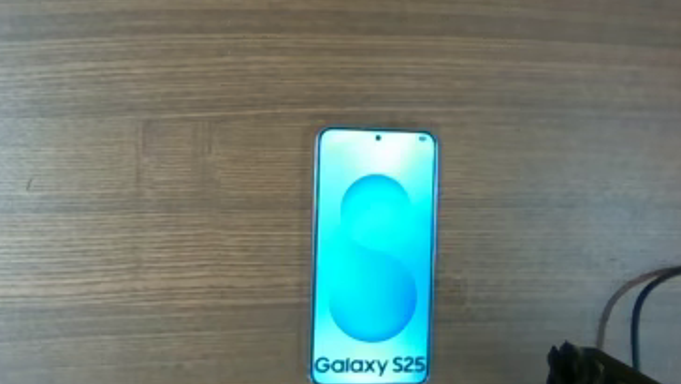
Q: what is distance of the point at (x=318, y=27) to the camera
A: about 13.7 inches
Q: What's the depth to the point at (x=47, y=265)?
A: about 12.5 inches
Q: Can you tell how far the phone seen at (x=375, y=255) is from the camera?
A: about 13.8 inches
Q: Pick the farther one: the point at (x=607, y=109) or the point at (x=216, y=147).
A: the point at (x=607, y=109)
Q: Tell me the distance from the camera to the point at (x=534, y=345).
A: about 15.1 inches
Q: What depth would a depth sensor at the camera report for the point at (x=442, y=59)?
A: about 14.4 inches
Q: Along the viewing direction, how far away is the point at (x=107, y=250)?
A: about 12.8 inches
